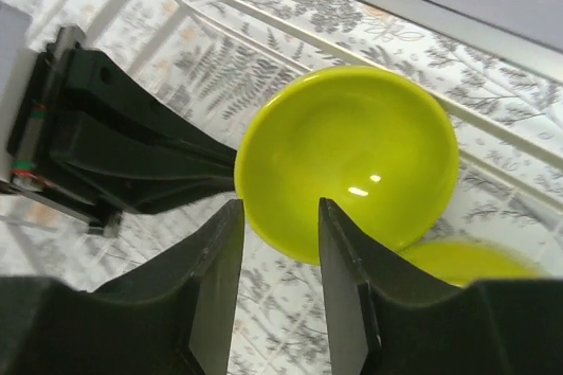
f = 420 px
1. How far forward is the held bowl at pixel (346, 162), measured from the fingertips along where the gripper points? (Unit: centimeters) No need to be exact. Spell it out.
Seven centimetres.
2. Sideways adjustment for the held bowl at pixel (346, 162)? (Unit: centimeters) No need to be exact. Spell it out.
Four centimetres right.
